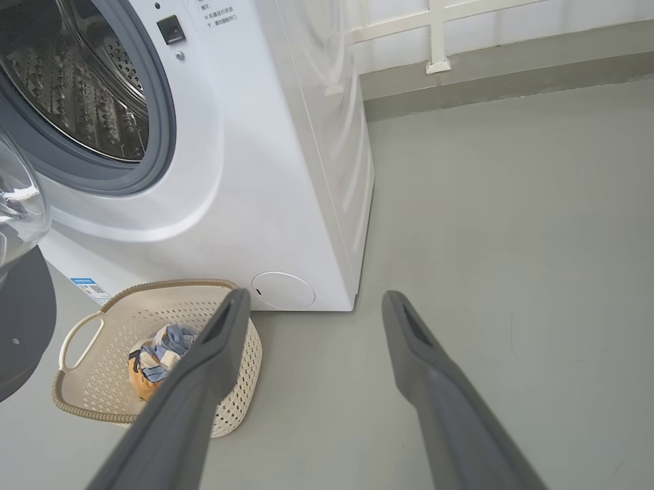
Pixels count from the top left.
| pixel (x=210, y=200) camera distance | 422 millimeters. |
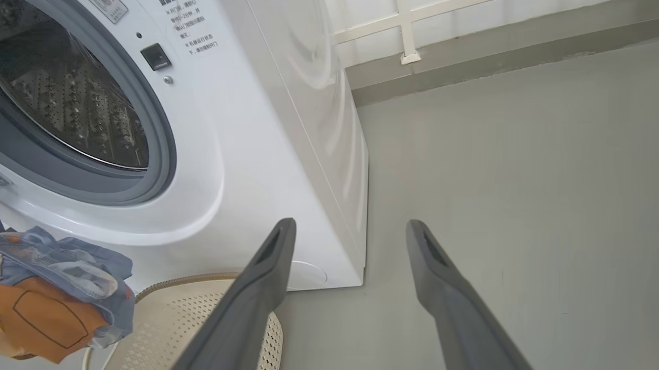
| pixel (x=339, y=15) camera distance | 927 millimeters. |
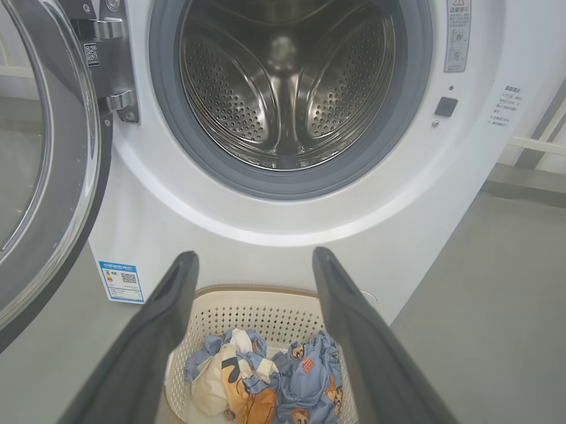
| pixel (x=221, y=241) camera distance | 449 millimeters. |
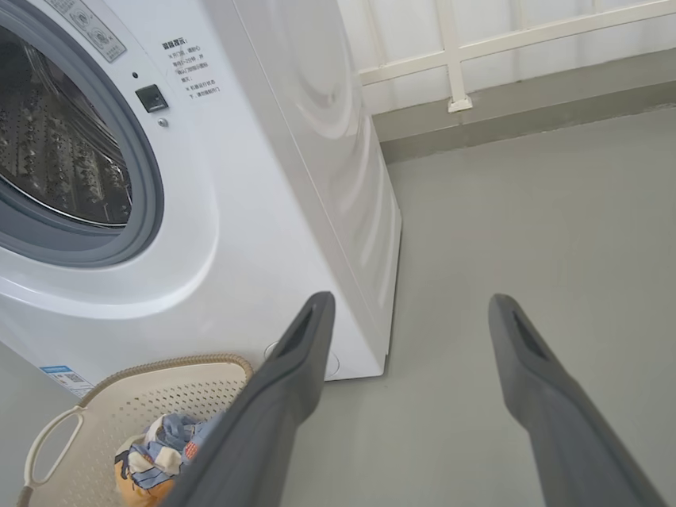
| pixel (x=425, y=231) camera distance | 824 millimeters. |
